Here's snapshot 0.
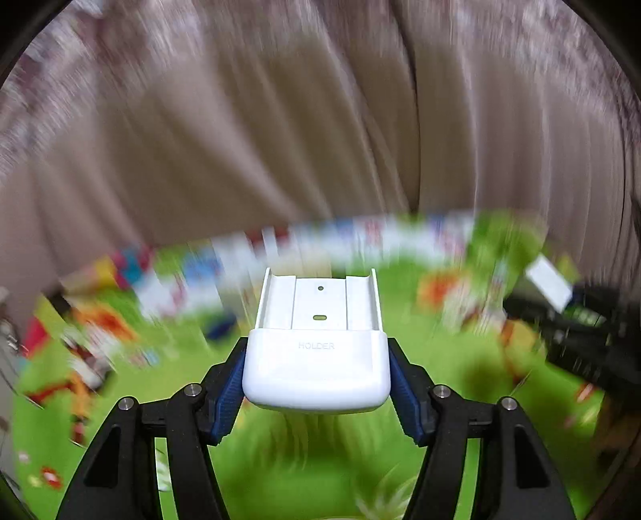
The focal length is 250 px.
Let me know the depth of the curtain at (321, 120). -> ~40.3 centimetres
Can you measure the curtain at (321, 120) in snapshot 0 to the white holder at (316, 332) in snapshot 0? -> ~43.9 centimetres
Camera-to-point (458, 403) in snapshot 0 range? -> ~6.5 centimetres
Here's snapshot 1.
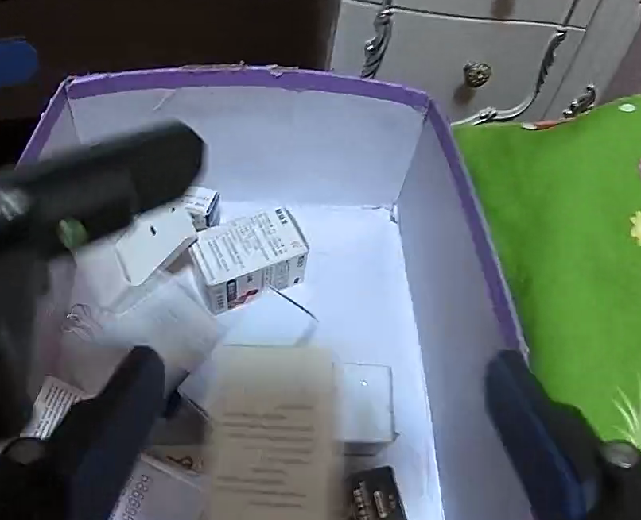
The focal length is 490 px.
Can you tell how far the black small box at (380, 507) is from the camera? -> ~22.8 centimetres
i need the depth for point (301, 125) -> ~31.5 centimetres
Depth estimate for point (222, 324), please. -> ~30.7 centimetres
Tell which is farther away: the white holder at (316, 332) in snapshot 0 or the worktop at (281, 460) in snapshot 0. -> the worktop
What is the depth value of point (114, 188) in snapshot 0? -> ~40.6 centimetres
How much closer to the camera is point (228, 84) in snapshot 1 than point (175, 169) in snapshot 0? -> 11.0 centimetres
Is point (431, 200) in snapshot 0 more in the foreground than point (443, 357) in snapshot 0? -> no
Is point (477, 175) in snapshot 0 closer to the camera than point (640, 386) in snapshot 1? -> no
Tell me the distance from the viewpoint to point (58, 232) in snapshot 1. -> ~7.0 centimetres
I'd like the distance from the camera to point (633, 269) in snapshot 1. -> ~20.3 centimetres
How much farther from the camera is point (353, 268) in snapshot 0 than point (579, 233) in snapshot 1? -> 28.6 centimetres
